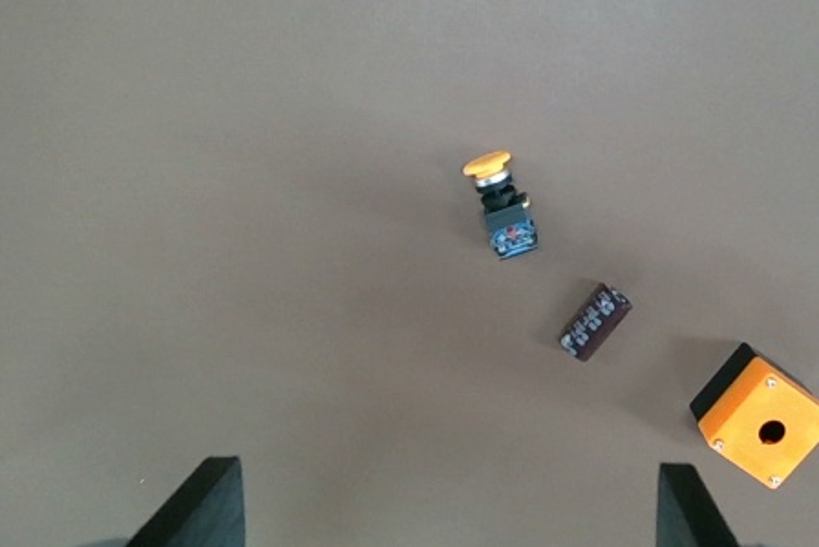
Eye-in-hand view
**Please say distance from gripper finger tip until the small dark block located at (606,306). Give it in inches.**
16.6 inches.

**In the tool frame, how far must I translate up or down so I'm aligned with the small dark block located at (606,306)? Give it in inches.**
Down by 2.2 inches.

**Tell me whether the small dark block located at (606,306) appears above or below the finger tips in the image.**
Above.

